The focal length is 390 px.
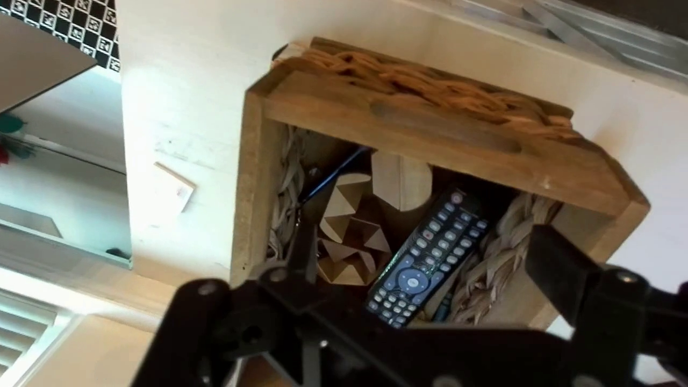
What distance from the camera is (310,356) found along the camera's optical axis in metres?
0.097

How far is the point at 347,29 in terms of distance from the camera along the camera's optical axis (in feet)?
1.088

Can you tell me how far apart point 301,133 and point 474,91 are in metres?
0.120

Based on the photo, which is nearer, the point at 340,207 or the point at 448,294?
the point at 340,207

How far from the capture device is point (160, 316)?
495 millimetres

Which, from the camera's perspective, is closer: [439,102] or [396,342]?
[396,342]

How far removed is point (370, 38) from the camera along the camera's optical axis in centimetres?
33.3

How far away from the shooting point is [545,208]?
243 millimetres

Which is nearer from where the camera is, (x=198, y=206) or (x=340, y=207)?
(x=340, y=207)

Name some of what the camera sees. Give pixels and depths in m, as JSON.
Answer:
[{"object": "remote", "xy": [424, 258], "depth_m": 0.321}, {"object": "blue pen", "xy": [334, 174], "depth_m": 0.309}]

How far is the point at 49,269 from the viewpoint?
52.3 cm

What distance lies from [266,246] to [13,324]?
427 mm

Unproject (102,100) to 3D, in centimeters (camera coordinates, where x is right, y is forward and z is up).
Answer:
(-41.0, 66.5, 16.0)

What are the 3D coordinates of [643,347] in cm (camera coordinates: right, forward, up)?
(8.5, 11.3, -4.4)

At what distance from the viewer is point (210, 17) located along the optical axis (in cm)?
34.4

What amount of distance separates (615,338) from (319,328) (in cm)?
6.3

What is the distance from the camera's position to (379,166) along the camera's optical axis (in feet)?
0.959

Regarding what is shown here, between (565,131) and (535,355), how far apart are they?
0.181 meters
